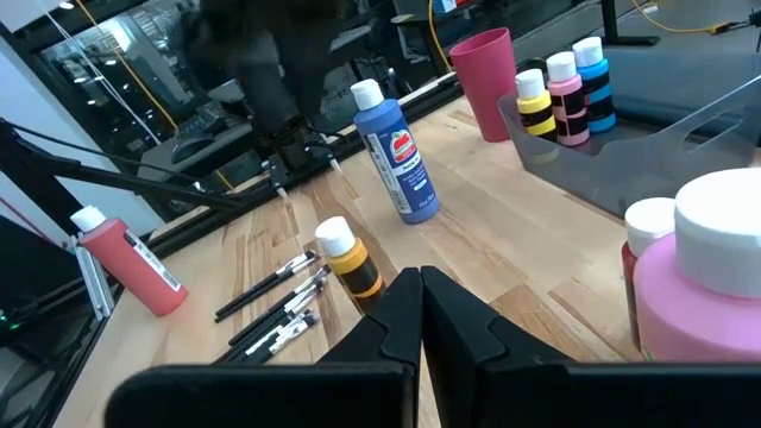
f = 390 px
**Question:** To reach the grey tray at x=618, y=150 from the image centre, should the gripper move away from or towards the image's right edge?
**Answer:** towards

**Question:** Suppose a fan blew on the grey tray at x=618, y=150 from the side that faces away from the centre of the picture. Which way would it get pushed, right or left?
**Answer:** left

